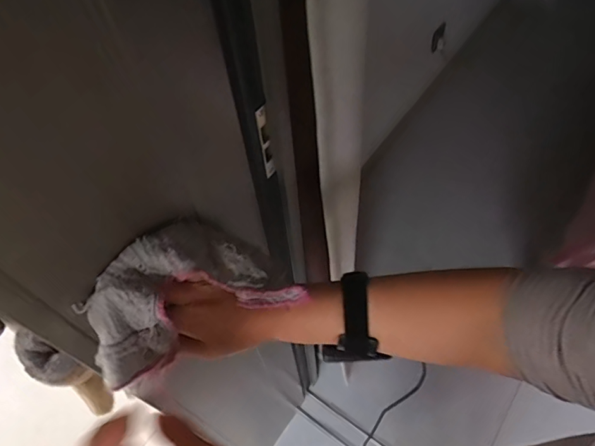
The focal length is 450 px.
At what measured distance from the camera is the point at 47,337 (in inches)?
12.70

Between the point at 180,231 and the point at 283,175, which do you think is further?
the point at 283,175

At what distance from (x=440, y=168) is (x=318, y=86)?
37.60 inches

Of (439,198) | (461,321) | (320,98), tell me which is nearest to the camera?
(461,321)

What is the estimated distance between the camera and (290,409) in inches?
51.09

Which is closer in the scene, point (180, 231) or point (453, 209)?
point (180, 231)

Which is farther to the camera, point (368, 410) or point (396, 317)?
point (368, 410)

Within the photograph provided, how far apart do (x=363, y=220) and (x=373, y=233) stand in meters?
0.068

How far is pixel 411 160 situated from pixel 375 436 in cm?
79.8

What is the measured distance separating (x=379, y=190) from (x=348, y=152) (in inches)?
35.35

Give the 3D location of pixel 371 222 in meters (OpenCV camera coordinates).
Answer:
(0.257, -0.001, 1.561)

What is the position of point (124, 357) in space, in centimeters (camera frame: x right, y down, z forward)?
(-13.3, 10.4, 34.6)

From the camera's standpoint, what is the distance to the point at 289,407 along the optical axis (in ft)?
4.266

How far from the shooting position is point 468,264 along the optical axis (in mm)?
1582

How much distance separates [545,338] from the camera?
0.311 metres

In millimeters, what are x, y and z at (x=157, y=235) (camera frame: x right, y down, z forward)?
(-110, 10, 355)

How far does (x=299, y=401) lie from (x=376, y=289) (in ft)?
3.326

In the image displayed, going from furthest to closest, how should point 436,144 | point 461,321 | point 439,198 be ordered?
1. point 439,198
2. point 436,144
3. point 461,321

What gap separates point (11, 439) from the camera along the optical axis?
1.292 metres

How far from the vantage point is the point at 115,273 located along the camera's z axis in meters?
0.337

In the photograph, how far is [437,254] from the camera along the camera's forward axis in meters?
1.591

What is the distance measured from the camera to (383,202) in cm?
149.3

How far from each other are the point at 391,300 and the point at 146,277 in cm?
20.6
